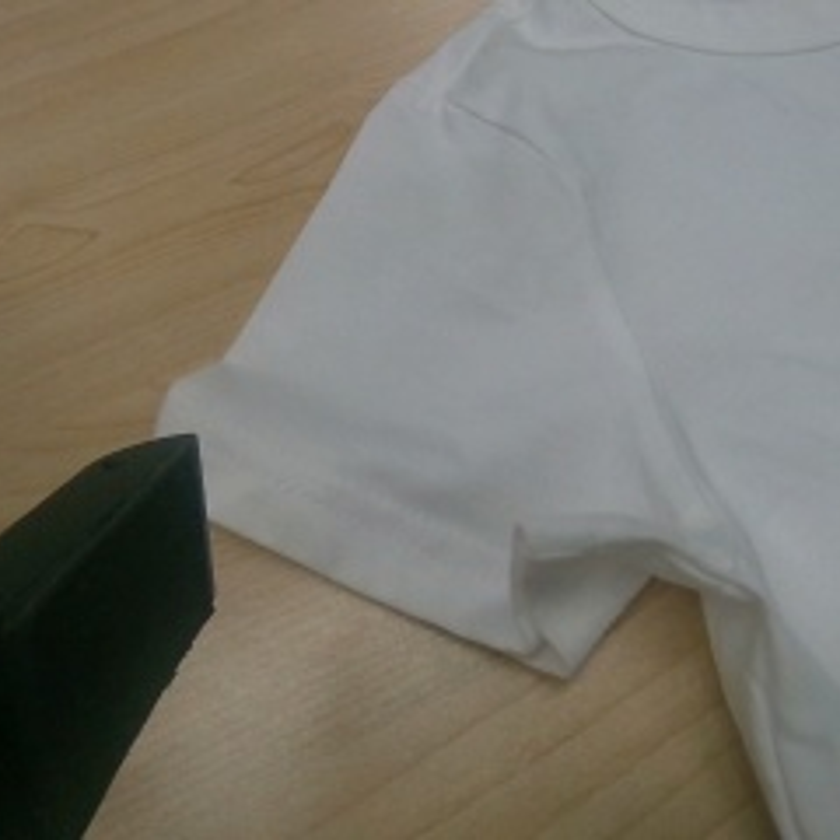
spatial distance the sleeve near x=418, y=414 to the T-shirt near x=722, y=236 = 9 centimetres
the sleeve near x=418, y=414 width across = 11 centimetres
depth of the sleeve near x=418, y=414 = 18 centimetres
